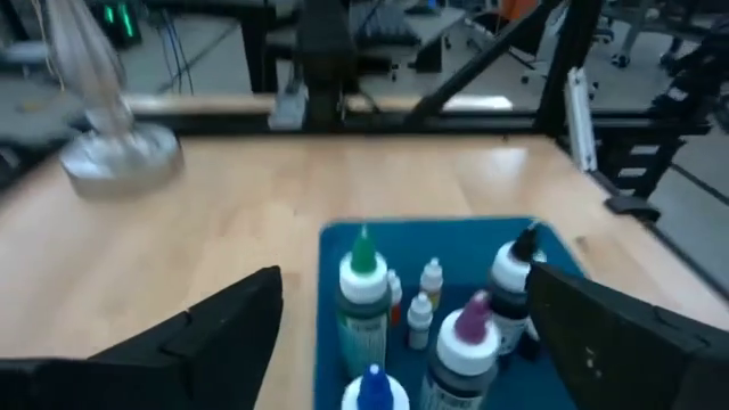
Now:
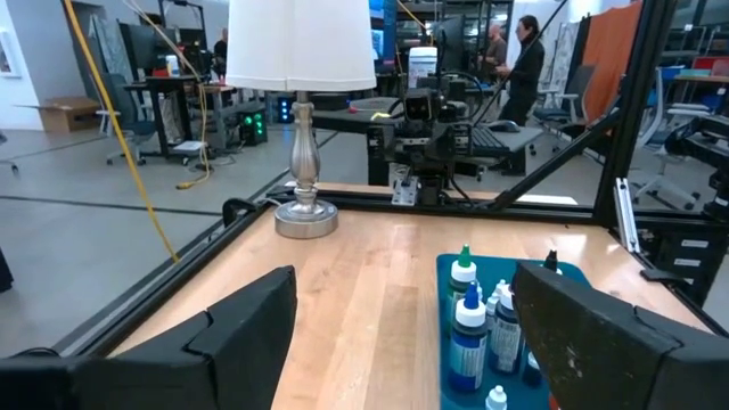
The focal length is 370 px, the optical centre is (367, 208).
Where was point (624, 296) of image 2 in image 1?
[596, 245]
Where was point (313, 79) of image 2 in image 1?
out of view
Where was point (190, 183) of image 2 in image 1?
[39, 104]
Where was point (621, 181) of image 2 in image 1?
[575, 74]
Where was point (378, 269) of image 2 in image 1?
[238, 241]
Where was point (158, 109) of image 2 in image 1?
out of view
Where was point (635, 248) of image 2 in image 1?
[590, 165]
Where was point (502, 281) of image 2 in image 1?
[436, 259]
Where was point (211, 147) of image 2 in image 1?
hidden
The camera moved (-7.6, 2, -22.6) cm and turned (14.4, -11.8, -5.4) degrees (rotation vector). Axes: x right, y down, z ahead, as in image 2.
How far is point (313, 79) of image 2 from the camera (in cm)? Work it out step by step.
In image 1: out of view, so can't triangulate
Estimated depth ≈ 52.6 cm
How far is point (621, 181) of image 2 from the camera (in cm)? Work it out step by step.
In image 1: (575, 74)
Lens distortion: small
With the camera's turn undone = (575, 74) rotated by (-14.4, 11.8, 5.4) degrees = (683, 186)
Parallax in x = 683 − 621 = 62 px
Pixels from centre = 683 − 367 = 316 px
Depth = (focal length × move right − pixels from centre × move ahead) ÷ parallax = (370 × (-7.6) − 316 × (-22.6)) ÷ 62 = (-2812 − (-7141.6)) ÷ 62 = 4329.6 ÷ 62 = 69.8 cm
